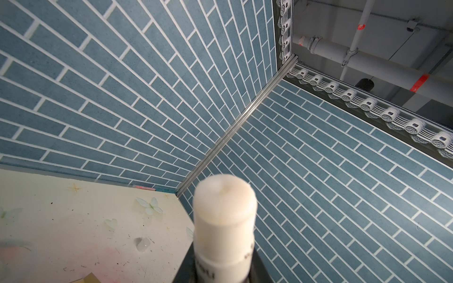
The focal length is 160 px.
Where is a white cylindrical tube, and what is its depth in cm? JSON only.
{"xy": [225, 204], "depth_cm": 5.3}
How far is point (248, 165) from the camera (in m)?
0.796
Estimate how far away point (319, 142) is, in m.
0.694
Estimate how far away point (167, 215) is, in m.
0.666
